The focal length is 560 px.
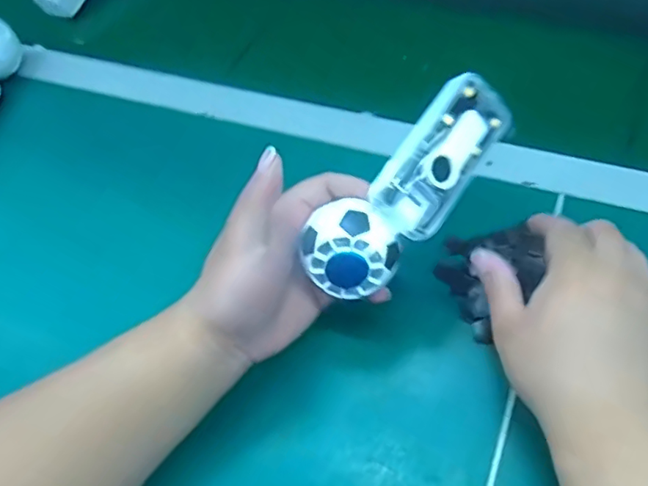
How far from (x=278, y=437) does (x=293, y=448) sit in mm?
13

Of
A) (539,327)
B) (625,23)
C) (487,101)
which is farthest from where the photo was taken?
(625,23)

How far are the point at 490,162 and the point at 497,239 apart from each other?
85mm

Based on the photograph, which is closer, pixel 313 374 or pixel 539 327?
pixel 539 327

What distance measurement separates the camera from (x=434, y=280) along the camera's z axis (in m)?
0.428

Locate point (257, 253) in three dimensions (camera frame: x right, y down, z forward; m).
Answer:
(-0.036, 0.007, 0.337)

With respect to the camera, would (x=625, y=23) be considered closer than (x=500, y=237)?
No

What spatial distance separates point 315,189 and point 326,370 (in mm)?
133

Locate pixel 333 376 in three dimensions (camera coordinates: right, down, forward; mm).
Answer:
(9, 97, 410)

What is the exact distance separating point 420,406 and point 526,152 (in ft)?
0.798

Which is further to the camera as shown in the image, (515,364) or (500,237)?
(500,237)

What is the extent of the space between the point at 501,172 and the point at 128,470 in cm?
35.5

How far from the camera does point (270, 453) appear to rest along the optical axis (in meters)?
0.396

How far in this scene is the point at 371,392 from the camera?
402mm

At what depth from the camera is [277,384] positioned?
1.351 feet

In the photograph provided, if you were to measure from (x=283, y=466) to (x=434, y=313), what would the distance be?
151mm

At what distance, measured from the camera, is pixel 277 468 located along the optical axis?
0.392m

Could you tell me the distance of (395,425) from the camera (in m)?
0.389

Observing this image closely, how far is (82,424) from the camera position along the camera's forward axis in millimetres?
358

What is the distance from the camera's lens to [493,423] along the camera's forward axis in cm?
36.9

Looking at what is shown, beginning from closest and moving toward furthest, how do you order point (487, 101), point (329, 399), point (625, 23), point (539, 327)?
point (539, 327) < point (487, 101) < point (329, 399) < point (625, 23)

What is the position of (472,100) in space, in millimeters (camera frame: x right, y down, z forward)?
(100, -94, 366)

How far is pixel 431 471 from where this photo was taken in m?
0.366
